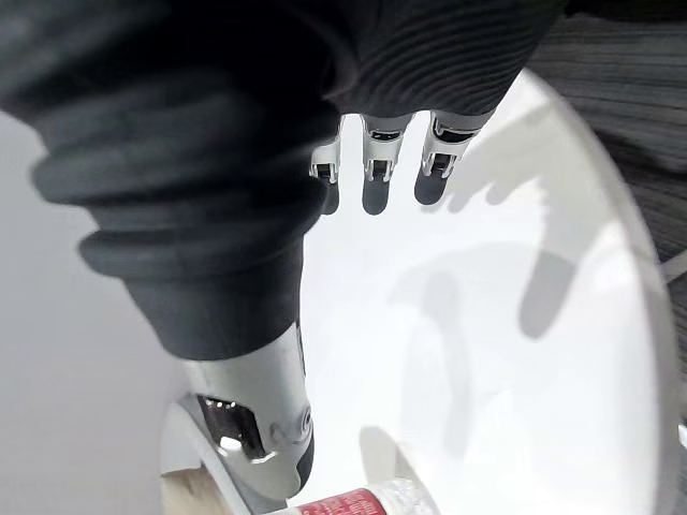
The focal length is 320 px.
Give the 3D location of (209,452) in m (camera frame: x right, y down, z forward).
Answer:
(-0.265, 0.385, 0.677)

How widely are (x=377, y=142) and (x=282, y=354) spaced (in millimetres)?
104

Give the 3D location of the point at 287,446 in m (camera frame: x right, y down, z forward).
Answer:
(-0.010, 0.037, 0.068)

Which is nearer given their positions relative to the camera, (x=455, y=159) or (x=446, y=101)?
(x=446, y=101)

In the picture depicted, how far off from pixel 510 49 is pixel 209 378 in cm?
8.1

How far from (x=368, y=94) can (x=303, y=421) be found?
7.0 centimetres

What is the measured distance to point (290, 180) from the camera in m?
0.048

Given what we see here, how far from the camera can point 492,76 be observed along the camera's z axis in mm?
69

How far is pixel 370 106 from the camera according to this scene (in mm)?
73

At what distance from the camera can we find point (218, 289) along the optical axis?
0.048 m

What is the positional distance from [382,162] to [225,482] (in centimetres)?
69.5

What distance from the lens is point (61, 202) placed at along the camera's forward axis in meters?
0.046

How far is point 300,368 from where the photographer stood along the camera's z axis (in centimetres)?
6.5

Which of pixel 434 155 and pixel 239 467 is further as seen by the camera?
pixel 434 155

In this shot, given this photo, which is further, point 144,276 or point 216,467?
point 216,467

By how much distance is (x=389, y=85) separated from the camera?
65 mm

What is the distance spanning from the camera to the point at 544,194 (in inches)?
5.69

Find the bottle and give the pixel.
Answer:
(349, 502)
